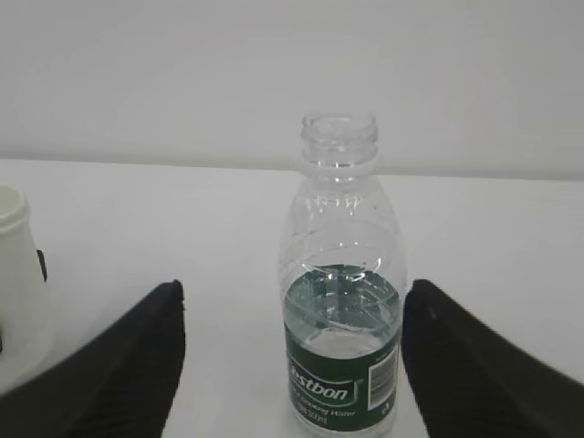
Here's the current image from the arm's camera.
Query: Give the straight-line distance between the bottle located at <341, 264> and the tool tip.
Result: Around 0.067 m to the bottle located at <341, 264>.
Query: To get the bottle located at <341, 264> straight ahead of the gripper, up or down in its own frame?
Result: The gripper should go down.
